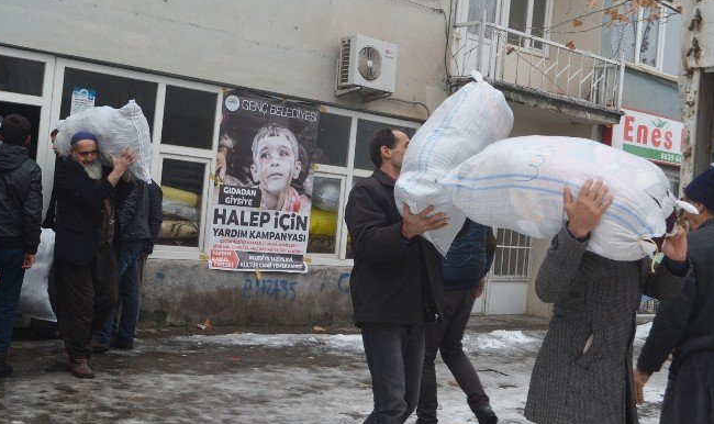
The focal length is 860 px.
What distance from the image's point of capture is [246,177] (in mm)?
10162

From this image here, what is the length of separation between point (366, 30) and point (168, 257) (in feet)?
12.7

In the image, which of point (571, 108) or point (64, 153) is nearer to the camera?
point (64, 153)

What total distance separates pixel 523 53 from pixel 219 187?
5.76 meters

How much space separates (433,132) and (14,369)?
4.28 m

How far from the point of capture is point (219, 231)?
9.97 meters

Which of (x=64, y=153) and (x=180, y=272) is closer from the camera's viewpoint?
(x=64, y=153)

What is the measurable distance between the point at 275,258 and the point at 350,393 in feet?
12.1

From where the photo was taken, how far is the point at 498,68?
493 inches

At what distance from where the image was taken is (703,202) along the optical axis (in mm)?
3932

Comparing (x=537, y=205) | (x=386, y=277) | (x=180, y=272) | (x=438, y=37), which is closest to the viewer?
(x=537, y=205)

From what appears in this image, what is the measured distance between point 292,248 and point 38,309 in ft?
12.1

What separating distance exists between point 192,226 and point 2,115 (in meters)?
2.43

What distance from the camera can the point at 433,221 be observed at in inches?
162

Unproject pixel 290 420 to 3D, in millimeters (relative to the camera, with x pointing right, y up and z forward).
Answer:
(-458, -1434, 5952)

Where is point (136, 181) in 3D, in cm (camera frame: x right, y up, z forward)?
(-191, 26, 750)

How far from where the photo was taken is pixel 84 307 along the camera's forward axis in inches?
255

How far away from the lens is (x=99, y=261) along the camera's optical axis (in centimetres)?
660

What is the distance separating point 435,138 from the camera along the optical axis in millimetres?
4260

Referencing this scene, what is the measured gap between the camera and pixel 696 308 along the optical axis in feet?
12.5

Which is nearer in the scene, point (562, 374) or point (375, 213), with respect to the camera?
point (562, 374)

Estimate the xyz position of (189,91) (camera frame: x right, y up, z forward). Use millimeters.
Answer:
(-1869, 1342, 9647)

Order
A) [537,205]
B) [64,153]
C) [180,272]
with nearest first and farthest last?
[537,205] → [64,153] → [180,272]
